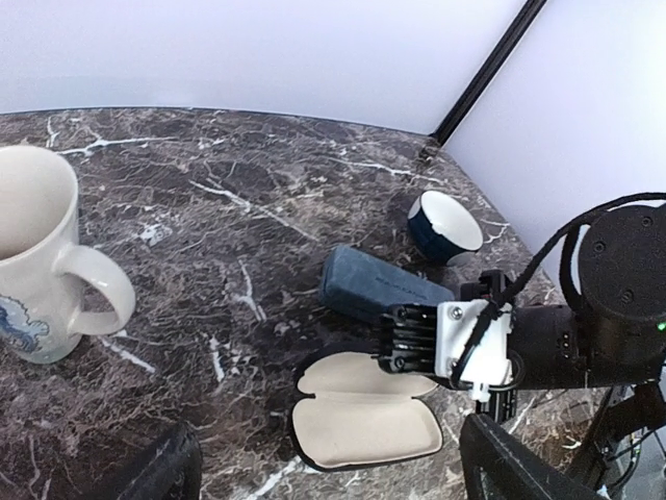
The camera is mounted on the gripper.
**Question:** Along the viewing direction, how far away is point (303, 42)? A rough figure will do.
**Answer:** 52 centimetres.

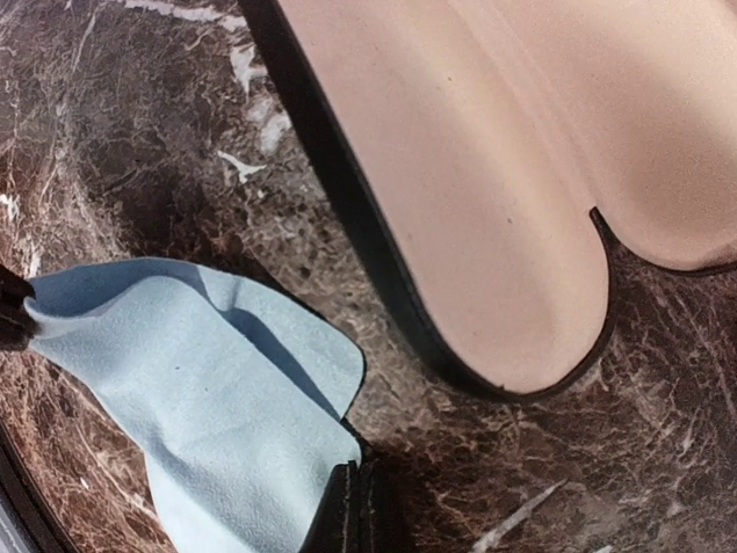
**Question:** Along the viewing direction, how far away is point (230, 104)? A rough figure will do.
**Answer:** 11 centimetres.

